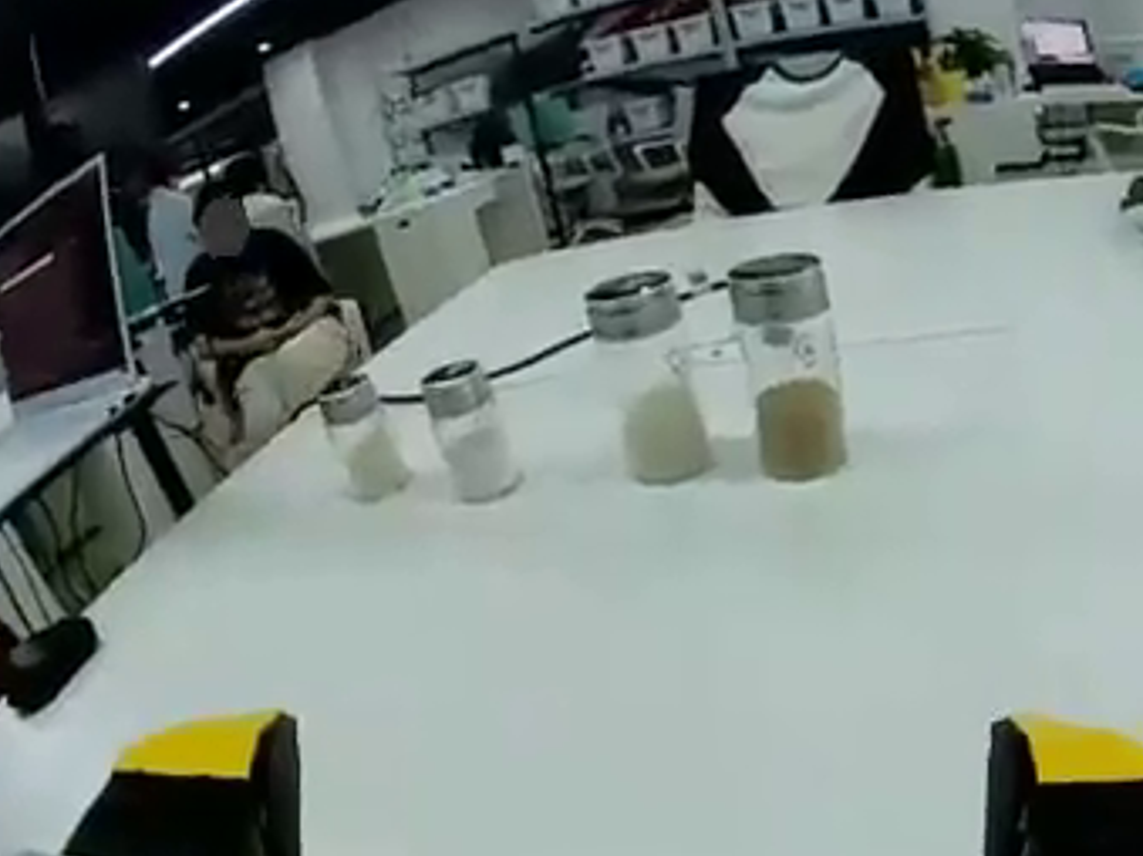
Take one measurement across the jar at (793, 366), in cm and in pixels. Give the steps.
Actual size ≈ 5.0 cm
Endpoints: (750, 374), (837, 360)
Size in the image = √((837 − 750)² + (374 − 360)²) = 88 px
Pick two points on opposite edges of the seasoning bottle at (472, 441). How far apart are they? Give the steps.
Actual size ≈ 9.6 cm
Endpoints: (447, 364), (492, 498)
Size in the image = √((492 − 447)² + (498 − 364)²) = 141 px
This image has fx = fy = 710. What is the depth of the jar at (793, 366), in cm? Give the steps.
Distance = focal length × actual size ÷ size in the image = 710 × 5.0 ÷ 88 = 40.3 cm
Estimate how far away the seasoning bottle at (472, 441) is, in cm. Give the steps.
Distance = focal length × actual size ÷ size in the image = 710 × 9.6 ÷ 141 = 48.3 cm
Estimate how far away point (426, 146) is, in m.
5.414
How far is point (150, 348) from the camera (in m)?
1.814
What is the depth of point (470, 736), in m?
0.284
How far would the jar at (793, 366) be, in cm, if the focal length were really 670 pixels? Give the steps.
Distance = focal length × actual size ÷ size in the image = 670 × 5.0 ÷ 88 = 38.1 cm
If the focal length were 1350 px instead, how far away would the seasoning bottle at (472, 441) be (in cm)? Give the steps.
Distance = focal length × actual size ÷ size in the image = 1350 × 9.6 ÷ 141 = 91.9 cm
